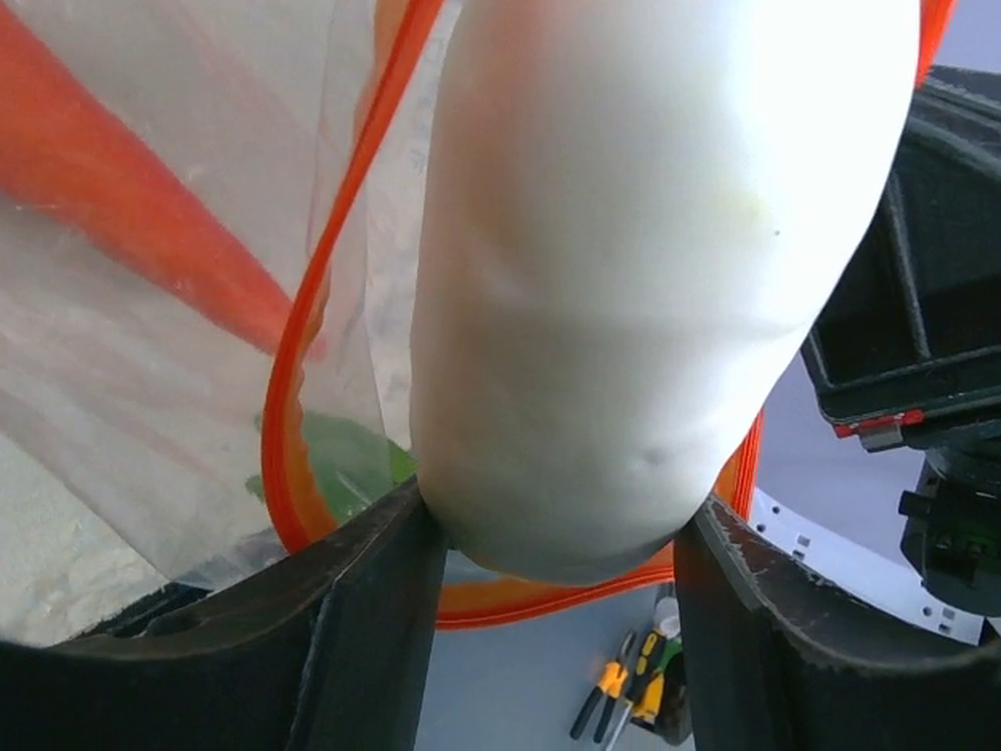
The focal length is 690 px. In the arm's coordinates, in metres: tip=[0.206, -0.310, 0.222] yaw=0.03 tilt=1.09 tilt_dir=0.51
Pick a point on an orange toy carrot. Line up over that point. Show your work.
Orange toy carrot: at (8, 117)
Going straight down, the gripper lands at: (58, 310)
Error right in the image ≈ 0.002 m
Error up in the image ≈ 0.064 m
Image right, in the arm's axes = (cos(yaw), sin(yaw)) = (cos(0.03), sin(0.03)) = (1.000, 0.030)
Image up, in the arm's axes = (-sin(yaw), cos(yaw)) = (-0.030, 1.000)
Move = error right · image right + error up · image up = 0.002 · (1.000, 0.030) + 0.064 · (-0.030, 1.000) = (0.000, 0.064) m
New position = tip + move = (0.206, -0.310) + (0.000, 0.064) = (0.206, -0.246) m
Distance to move = √(0.000² + 0.064²) = 0.064 m
Already lined up (within 0.02 m)? 0.064 ≥ 0.02, so no
